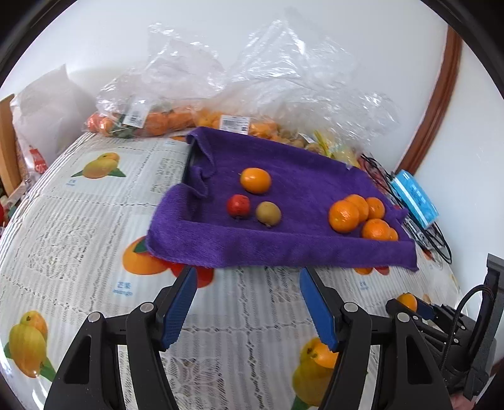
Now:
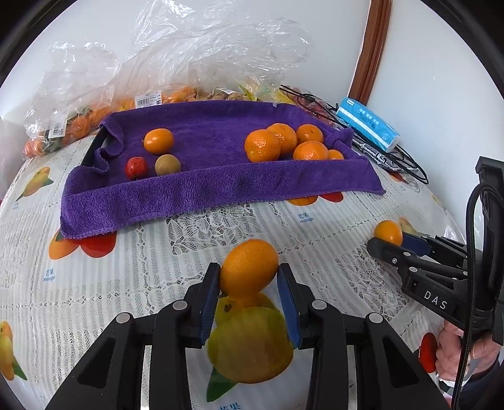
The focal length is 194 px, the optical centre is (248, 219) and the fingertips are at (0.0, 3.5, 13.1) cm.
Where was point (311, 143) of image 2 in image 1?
[380, 222]
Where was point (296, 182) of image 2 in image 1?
[366, 256]
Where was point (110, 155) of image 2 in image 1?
[203, 177]
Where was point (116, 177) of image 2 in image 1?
[211, 204]
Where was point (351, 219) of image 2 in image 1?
[392, 292]
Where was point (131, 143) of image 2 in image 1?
[220, 168]
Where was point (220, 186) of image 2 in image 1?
[320, 252]
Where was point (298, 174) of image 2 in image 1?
[370, 251]
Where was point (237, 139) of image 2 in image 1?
[318, 197]
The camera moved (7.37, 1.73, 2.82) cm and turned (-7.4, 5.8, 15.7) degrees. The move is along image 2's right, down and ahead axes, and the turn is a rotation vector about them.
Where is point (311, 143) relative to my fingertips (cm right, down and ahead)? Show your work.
In image 1: (380, 222)
Lens distortion: too large to triangulate
Depth by eye ≈ 19.9 cm
Right of the camera ≈ 7.0 cm
Down from the camera ≈ -8.6 cm
Offset = (right, down, depth) − fingertips = (7.0, -8.6, 19.9) − (0.0, 3.5, 13.1) = (7.0, -12.1, 6.8) cm
Would closing now pinch that exact spot? no
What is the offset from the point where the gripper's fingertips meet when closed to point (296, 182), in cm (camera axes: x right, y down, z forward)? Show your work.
In image 1: (366, 256)
Lens distortion: too large to triangulate
Depth by eye ≈ 18.0 cm
Right of the camera ≈ 4.6 cm
Down from the camera ≈ -3.5 cm
Offset = (right, down, depth) − fingertips = (4.6, -3.5, 18.0) − (0.0, 3.5, 13.1) = (4.6, -7.0, 4.9) cm
Would closing now pinch that exact spot? no
